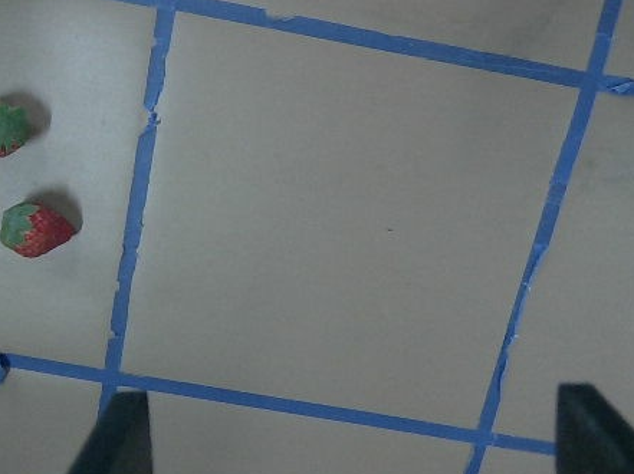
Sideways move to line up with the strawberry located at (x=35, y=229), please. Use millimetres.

Left 159 millimetres.

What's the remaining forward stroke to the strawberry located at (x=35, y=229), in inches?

8 inches.

